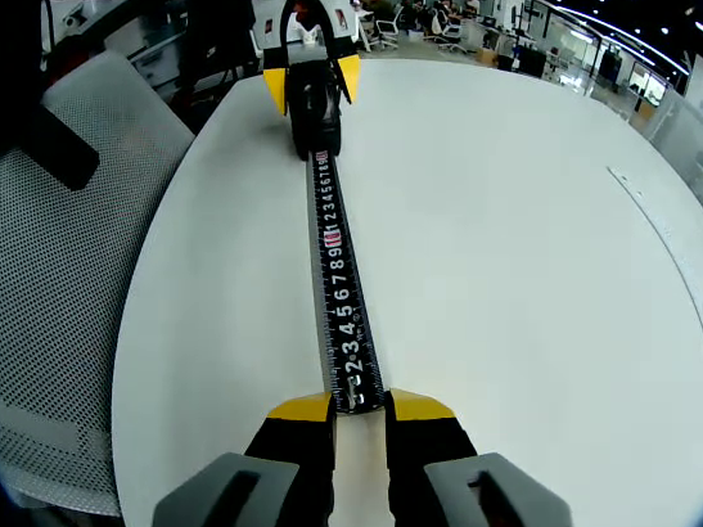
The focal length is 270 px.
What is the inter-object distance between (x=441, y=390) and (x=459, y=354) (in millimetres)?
23

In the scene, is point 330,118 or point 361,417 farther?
point 330,118

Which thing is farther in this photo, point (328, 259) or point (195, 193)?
point (195, 193)

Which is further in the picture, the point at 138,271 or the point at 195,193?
the point at 195,193

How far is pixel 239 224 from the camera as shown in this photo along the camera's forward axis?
200mm

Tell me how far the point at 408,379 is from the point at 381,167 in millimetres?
177

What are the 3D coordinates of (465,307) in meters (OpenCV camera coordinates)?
(0.069, 0.027, 0.152)

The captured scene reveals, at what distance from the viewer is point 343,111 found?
1.008ft

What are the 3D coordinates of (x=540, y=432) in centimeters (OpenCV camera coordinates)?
(10.6, 9.5, 10.3)

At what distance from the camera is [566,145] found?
0.277 meters

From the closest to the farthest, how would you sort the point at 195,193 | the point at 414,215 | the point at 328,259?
1. the point at 328,259
2. the point at 414,215
3. the point at 195,193

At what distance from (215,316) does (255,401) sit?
61 mm

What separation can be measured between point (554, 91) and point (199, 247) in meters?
0.846

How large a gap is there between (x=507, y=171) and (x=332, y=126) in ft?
0.572

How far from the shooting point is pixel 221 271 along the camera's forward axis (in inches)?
6.87

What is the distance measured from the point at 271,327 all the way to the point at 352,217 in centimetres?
9.6

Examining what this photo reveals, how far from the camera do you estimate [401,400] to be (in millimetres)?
96

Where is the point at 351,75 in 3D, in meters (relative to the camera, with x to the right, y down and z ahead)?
(0.000, -0.179, 0.214)

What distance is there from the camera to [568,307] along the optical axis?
14.5cm

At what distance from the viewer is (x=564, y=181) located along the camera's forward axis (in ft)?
0.738

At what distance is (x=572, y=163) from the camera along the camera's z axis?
0.250 metres

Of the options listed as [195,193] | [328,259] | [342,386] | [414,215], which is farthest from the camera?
[195,193]

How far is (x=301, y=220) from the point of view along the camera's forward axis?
19.8 cm
